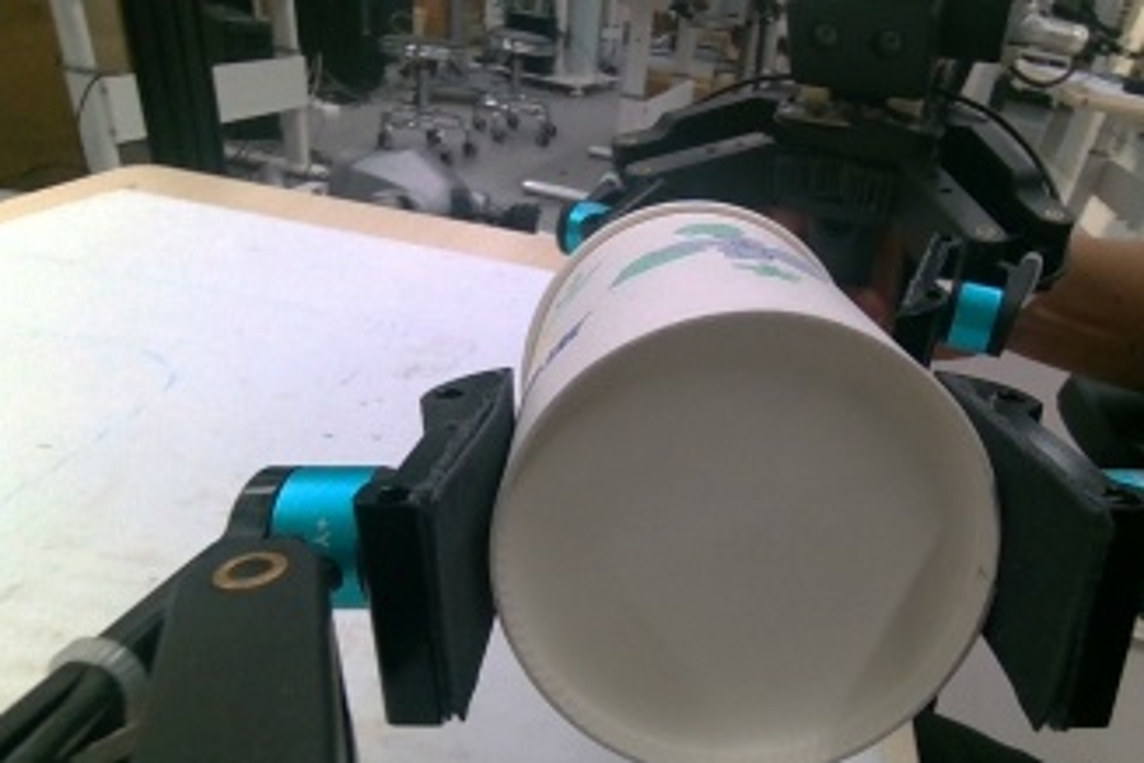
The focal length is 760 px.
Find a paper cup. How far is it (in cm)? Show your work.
Pixel: (743, 551)
Endpoints: (538, 684), (889, 342)
Span in pixels = √((889 − 538)² + (684 − 342)²) = 490 px
Actual span ≈ 5.2 cm
Distance = focal length × actual span / span in pixels = 760 × 5.2 / 490 = 8.1 cm
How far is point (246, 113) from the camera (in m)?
2.194
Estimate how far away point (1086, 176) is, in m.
3.189
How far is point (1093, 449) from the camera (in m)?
0.348
